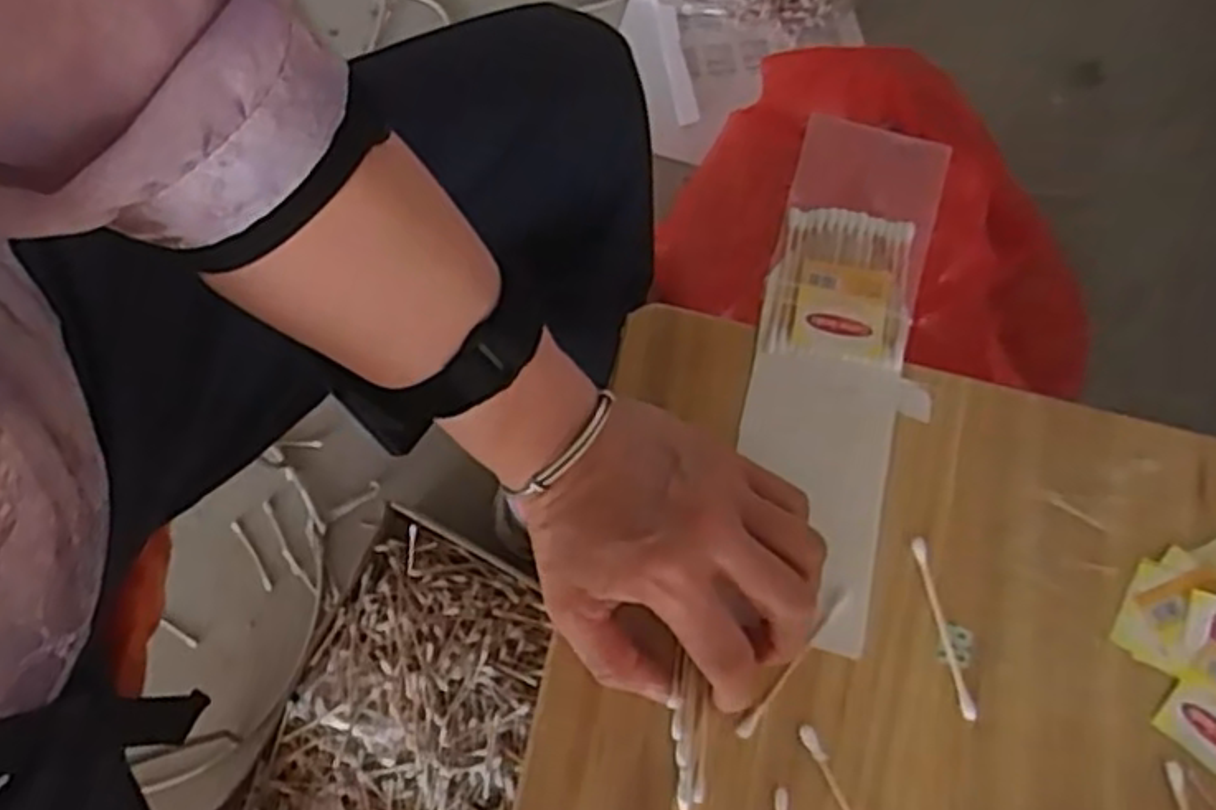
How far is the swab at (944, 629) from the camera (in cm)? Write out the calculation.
Edge pixels: (920, 537), (972, 723)
True span ≈ 8.0 cm
Span in the image = √((972 - 920)² + (723 - 537)²) = 193 px
Focal length ≈ 990 px
Depth = focal length · true span / span in the image = 990 · 8.0 / 193 = 41.0 cm
